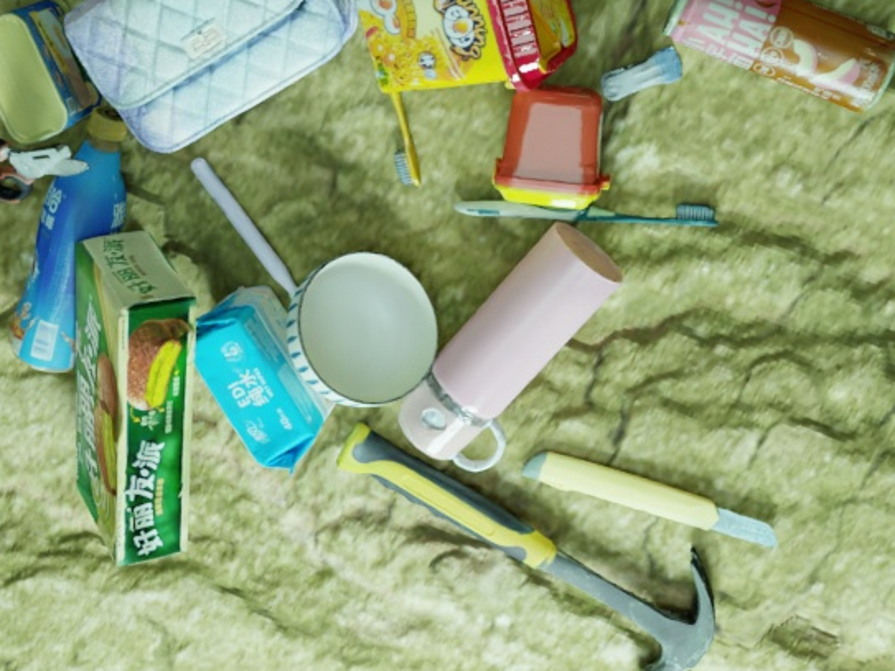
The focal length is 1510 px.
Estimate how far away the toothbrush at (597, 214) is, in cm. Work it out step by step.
Edge pixels: (456, 211), (716, 216)
Actual size across the view ≈ 19.2 cm
Apparent size = sqrt((716 - 456)^2 + (216 - 211)^2) = 260 px
Depth = focal length * actual size / apparent size = 1510 * 19.2 / 260 = 111.5 cm
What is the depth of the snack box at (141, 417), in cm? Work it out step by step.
Edge pixels: (137, 230), (129, 564)
Actual size across the view ≈ 26.0 cm
Apparent size = sqrt((137 - 129)^2 + (564 - 230)^2) = 334 px
Depth = focal length * actual size / apparent size = 1510 * 26.0 / 334 = 117.5 cm
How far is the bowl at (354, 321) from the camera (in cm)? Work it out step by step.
Edge pixels: (362, 252), (362, 407)
Actual size across the view ≈ 11.8 cm
Apparent size = 407 - 252 = 155 px
Depth = focal length * actual size / apparent size = 1510 * 11.8 / 155 = 115.0 cm
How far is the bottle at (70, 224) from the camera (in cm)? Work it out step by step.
Edge pixels: (117, 118), (28, 365)
Actual size across the view ≈ 20.7 cm
Apparent size = sqrt((117 - 28)^2 + (365 - 118)^2) = 263 px
Depth = focal length * actual size / apparent size = 1510 * 20.7 / 263 = 118.8 cm
